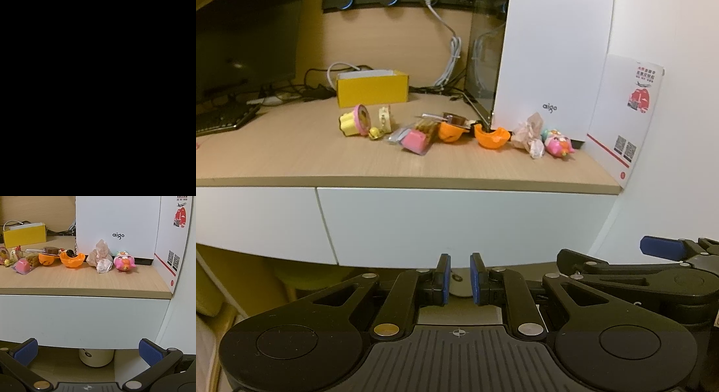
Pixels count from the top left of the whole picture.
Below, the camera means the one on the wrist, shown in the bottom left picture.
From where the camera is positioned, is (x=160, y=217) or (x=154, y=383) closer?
(x=154, y=383)

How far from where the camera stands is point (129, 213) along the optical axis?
335 millimetres

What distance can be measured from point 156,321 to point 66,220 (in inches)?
24.95

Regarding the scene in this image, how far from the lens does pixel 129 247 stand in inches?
14.80

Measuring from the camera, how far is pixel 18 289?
0.921 ft

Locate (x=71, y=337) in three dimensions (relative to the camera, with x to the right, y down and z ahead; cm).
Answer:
(-5.9, 9.9, 34.1)

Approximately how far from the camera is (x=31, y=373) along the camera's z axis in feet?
0.21

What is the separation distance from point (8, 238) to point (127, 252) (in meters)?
0.49

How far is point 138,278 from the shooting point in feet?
1.08

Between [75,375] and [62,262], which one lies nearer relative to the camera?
[62,262]

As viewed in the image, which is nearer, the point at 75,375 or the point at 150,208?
the point at 150,208

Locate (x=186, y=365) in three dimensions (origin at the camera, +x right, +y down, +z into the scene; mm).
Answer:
(56, 43, 79)

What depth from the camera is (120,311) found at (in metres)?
0.30

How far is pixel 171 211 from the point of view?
0.27m

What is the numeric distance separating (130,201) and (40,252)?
248mm

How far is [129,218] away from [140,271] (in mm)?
132

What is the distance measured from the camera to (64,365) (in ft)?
2.86
